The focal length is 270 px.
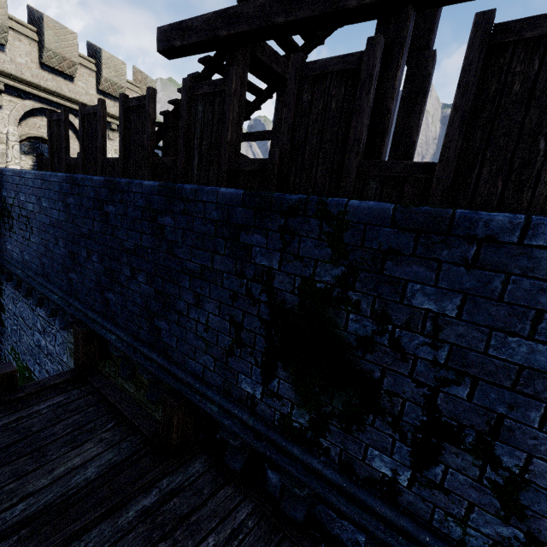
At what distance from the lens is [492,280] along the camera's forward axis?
1784mm

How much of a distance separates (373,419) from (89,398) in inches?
206

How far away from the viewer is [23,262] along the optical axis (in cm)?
729

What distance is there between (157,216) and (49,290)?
5211 mm

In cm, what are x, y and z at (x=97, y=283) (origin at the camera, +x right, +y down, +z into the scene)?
(-322, 18, 499)

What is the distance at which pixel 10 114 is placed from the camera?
11789 mm

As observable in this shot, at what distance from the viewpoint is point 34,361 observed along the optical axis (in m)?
9.41

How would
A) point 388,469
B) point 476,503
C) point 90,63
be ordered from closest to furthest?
point 476,503 < point 388,469 < point 90,63

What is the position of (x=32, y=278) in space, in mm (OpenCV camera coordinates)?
(-6611, 129, 7488)

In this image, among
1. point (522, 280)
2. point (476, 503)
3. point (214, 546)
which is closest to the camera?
point (522, 280)

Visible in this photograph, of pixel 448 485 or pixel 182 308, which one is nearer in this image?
pixel 448 485

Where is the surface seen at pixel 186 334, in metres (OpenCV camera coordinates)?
(-1.16, 0.82, 3.67)

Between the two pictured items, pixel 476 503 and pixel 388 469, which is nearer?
pixel 476 503

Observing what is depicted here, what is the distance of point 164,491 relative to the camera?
361cm

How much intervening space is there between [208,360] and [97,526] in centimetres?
219

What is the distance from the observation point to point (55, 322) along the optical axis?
310 inches

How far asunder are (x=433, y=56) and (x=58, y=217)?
736cm

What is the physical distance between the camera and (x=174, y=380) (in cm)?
412

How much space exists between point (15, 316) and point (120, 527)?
1053 centimetres

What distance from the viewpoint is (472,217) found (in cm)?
181

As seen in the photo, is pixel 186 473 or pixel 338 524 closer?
pixel 338 524

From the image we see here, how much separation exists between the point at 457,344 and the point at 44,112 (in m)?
18.6

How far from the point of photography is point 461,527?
2051 mm
